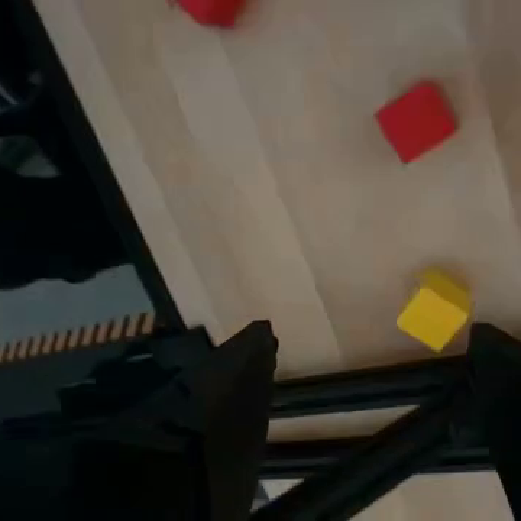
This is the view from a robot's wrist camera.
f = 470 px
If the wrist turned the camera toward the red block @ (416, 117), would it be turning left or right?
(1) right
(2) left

1

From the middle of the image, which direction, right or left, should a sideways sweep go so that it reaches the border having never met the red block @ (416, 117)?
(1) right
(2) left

2

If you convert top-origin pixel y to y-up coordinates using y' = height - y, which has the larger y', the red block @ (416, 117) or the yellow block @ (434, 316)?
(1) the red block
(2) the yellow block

1

